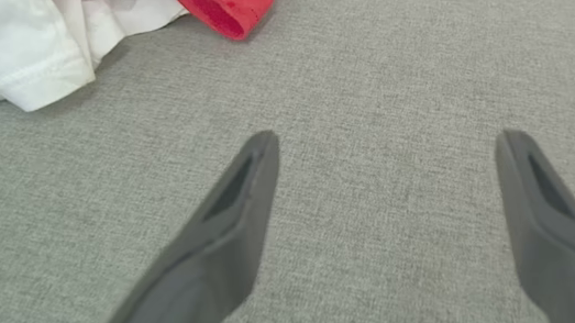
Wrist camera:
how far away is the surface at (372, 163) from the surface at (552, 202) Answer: 13.8 cm
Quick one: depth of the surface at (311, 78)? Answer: 25.8 cm
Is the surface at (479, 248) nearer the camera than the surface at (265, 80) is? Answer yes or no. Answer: yes
